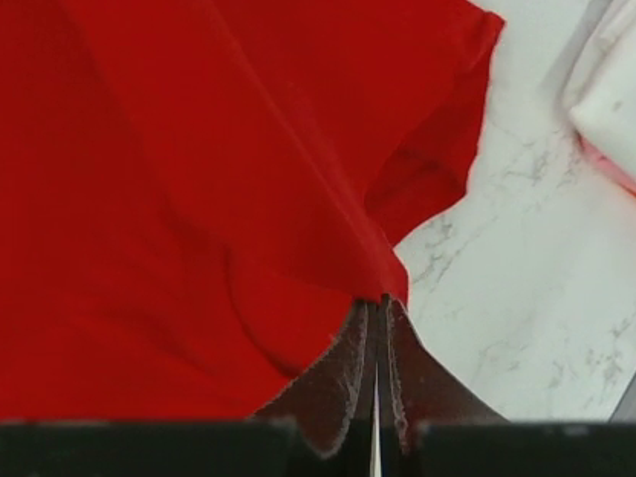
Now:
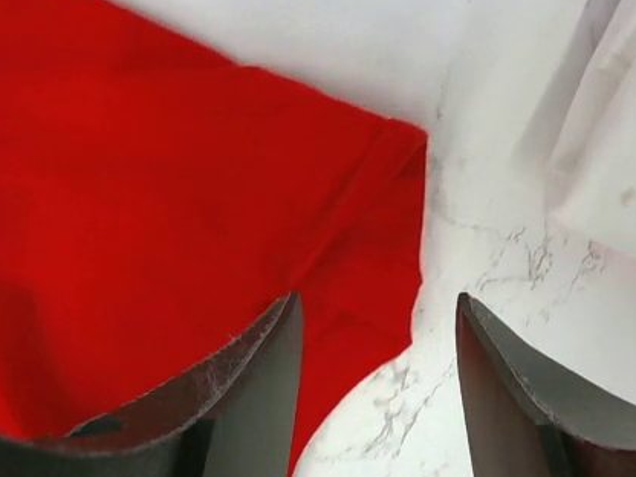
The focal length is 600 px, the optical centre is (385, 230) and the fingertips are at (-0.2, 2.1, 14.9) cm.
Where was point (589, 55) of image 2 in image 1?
[587, 37]
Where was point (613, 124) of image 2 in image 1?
[612, 63]
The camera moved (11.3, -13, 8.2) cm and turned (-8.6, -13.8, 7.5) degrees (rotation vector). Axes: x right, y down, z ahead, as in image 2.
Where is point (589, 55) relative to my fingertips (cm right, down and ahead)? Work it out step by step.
In image 1: (587, 37)
Lens distortion: small
Corrected for the turn = (587, 37) rotated by (8.6, 13.8, -7.5) degrees = (747, -141)
Disparity in y = -141 - 55 = -196 px
Pixels from centre = -141 - 230 = -371 px
Depth = (focal length × move down - pixels from centre × move ahead) / disparity = (600 × (-13) - (-371) × 8.2) / (-196) = (-7800 - (-3042.2)) / (-196) = -4757.8 / (-196) = 24.3 cm
Right of the camera = (x - centre x) × depth / focal length = (589 - 385) × 24.3 / 600 = 8.3 cm
Down from the camera = (y - centre y) × depth / focal length = (55 - 230) × 24.3 / 600 = -7.1 cm
Offset = (right, down, depth) - fingertips = (8.3, -7.1, 24.3) - (-0.2, 2.1, 14.9) = (8.5, -9.2, 9.4) cm
Between the fingers? no
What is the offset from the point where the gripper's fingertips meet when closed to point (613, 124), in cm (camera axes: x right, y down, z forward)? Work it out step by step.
In image 1: (612, 63)
Lens distortion: small
Corrected for the turn = (612, 63) rotated by (8.6, 13.8, -7.5) degrees = (783, -116)
Disparity in y = -116 - 124 = -240 px
Pixels from centre = -116 - 230 = -346 px
Depth = (focal length × move down - pixels from centre × move ahead) / disparity = (600 × (-13) - (-346) × 8.2) / (-240) = (-7800 - (-2837.2)) / (-240) = -4962.8 / (-240) = 20.7 cm
Right of the camera = (x - centre x) × depth / focal length = (613 - 385) × 20.7 / 600 = 7.9 cm
Down from the camera = (y - centre y) × depth / focal length = (124 - 230) × 20.7 / 600 = -3.7 cm
Offset = (right, down, depth) - fingertips = (7.9, -3.7, 20.7) - (-0.2, 2.1, 14.9) = (8.1, -5.8, 5.8) cm
Between the fingers? no
